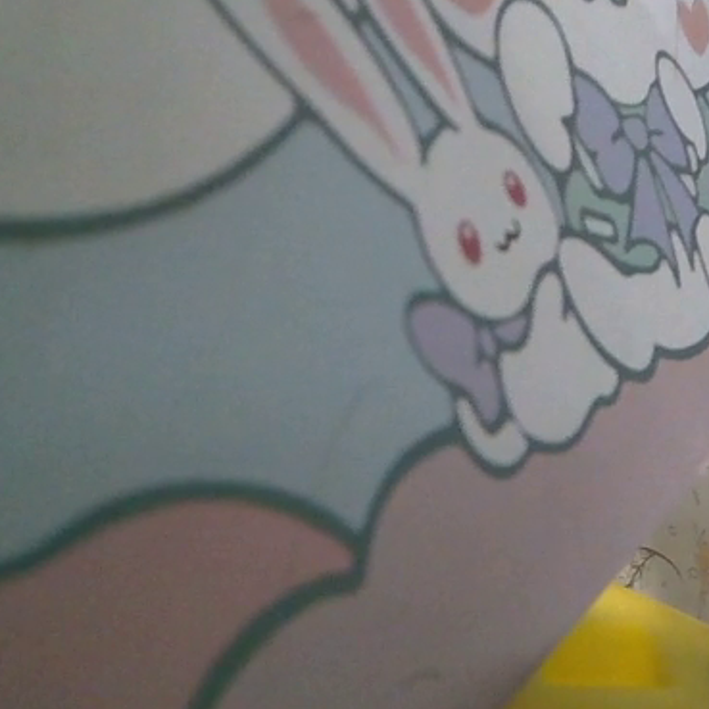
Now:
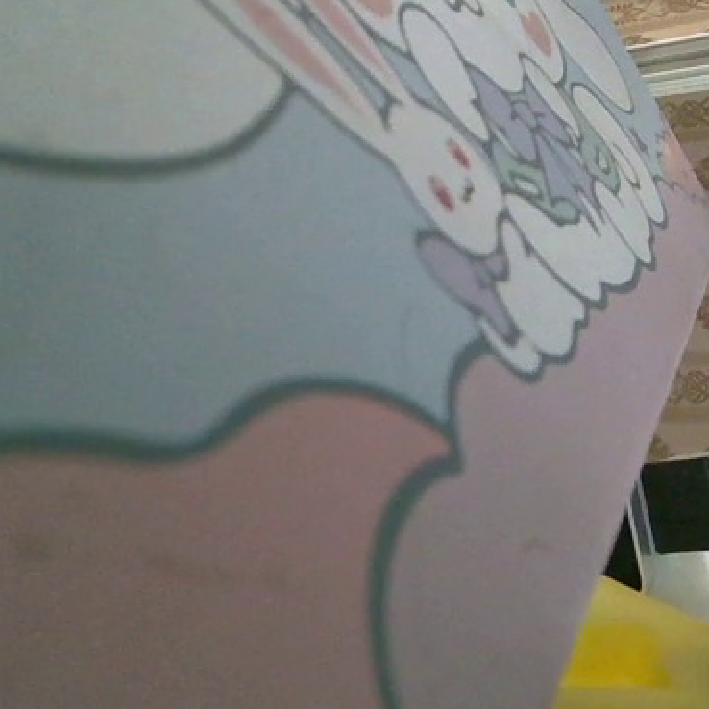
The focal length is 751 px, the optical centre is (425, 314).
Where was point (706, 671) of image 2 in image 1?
on the gripper
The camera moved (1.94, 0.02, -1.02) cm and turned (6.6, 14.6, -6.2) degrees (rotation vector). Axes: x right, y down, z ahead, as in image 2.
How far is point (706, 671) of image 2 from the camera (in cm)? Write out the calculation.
Match in image 1: it moves with the camera, so can't triangulate
Depth ≈ 6.3 cm
